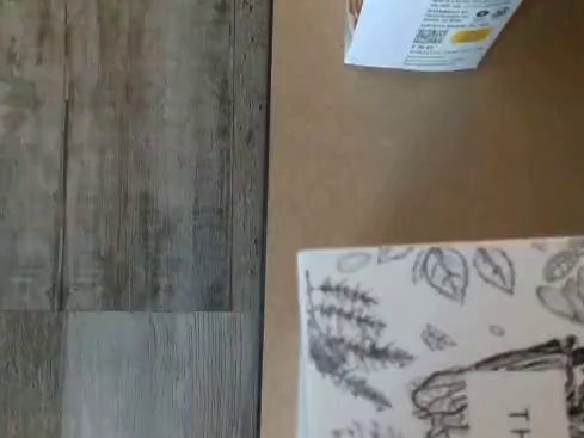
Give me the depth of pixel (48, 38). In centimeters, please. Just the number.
39.4
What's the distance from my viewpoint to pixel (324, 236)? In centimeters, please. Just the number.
30.1
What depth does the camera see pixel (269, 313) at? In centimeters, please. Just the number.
29.6
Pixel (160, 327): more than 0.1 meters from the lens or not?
yep
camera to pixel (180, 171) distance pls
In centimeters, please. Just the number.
38.1
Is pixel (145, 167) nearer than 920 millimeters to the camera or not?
yep
